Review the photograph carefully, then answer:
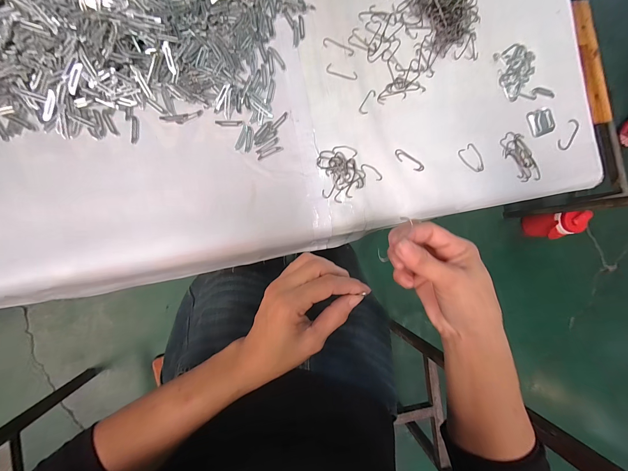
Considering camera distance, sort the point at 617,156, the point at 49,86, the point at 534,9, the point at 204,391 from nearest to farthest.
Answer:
the point at 204,391, the point at 49,86, the point at 534,9, the point at 617,156

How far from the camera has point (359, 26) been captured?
0.354m

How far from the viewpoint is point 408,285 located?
0.801 feet

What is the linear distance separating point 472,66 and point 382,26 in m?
0.141

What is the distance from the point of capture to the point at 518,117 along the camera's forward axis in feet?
1.275

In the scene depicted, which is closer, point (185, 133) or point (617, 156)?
point (185, 133)

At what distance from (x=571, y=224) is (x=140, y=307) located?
1775mm

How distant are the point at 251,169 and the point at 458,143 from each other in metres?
0.292

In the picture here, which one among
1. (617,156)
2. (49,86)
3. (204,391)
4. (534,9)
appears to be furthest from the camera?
(617,156)

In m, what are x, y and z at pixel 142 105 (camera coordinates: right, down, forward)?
(-0.202, -0.153, 0.315)

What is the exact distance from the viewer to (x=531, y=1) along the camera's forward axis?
387mm

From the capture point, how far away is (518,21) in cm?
38.8

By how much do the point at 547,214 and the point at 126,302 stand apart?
5.782 feet

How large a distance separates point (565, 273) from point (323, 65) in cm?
174.3

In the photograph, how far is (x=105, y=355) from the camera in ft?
3.414

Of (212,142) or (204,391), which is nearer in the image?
(204,391)

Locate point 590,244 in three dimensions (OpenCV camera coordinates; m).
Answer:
(1.401, 0.047, 1.348)

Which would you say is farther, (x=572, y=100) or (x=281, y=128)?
(x=572, y=100)

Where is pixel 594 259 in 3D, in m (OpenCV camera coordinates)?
(1.436, 0.125, 1.362)

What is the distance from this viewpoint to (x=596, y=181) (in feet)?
1.355

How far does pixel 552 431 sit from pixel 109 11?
2.950 ft

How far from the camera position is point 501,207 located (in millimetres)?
1264

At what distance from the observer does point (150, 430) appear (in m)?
0.218
